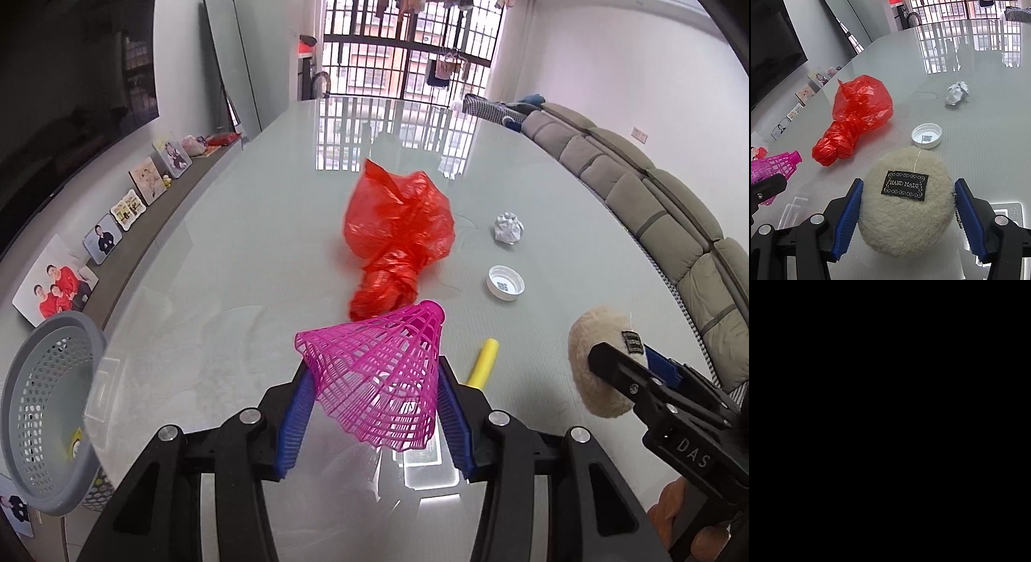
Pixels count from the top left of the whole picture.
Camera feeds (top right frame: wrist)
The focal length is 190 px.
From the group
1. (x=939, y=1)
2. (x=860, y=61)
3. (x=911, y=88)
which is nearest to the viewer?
(x=911, y=88)

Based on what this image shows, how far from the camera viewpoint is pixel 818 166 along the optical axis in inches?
11.13

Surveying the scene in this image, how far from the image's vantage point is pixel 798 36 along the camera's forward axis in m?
1.33

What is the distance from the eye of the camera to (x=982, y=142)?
0.22 metres

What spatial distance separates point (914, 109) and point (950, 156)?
12.4cm

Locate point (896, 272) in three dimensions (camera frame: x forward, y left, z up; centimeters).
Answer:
(13.9, -0.2, -12.0)

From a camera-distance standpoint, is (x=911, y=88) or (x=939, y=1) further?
(x=939, y=1)

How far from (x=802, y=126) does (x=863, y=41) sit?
1.97m

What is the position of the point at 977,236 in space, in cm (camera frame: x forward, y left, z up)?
(6.5, -3.6, -4.1)

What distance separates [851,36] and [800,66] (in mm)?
761

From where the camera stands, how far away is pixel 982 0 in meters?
2.32

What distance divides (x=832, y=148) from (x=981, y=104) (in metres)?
0.24

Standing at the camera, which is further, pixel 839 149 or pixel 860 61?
pixel 860 61

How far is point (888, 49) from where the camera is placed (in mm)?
683

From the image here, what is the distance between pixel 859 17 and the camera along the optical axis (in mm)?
1912

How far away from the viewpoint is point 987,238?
2.39 inches

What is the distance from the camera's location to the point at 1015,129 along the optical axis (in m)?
0.21

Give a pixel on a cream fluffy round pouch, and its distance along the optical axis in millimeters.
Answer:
[905, 207], 93 millimeters
